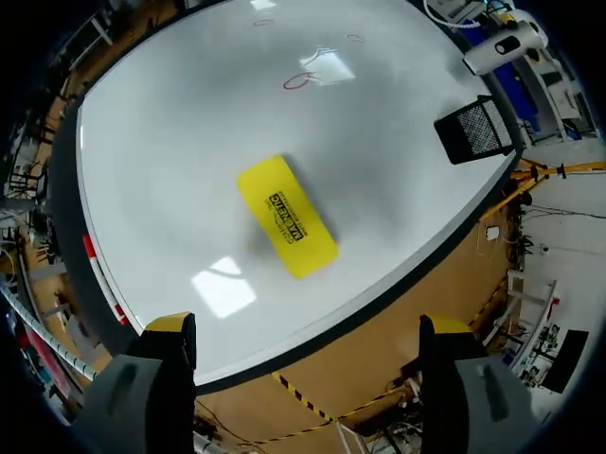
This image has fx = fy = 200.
Next: the spot at 401,344 or the spot at 424,146, which is closer to the camera? -> spot at 424,146
